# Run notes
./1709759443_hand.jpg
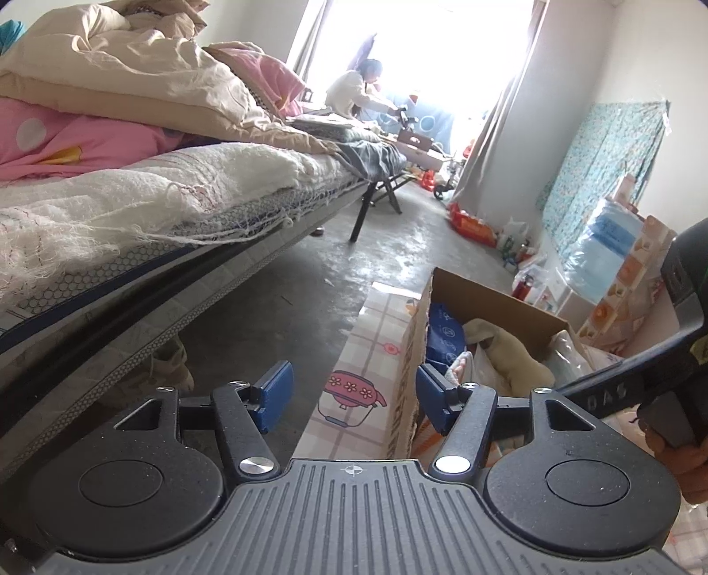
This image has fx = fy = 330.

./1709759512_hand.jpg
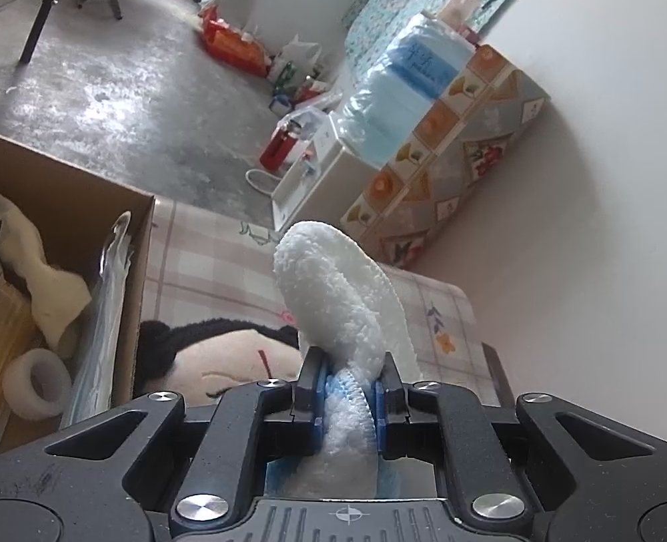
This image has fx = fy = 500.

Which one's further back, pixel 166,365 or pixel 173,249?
pixel 173,249
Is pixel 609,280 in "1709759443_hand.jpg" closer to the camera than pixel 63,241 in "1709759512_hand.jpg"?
no
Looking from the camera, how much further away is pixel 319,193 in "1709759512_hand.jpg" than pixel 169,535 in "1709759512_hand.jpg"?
1248 millimetres
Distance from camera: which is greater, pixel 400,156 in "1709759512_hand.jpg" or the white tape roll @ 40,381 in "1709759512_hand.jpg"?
pixel 400,156 in "1709759512_hand.jpg"
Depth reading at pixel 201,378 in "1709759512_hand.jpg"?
289 millimetres
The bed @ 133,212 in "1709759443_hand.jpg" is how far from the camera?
241 millimetres
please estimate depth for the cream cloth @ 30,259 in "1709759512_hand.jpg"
301 millimetres
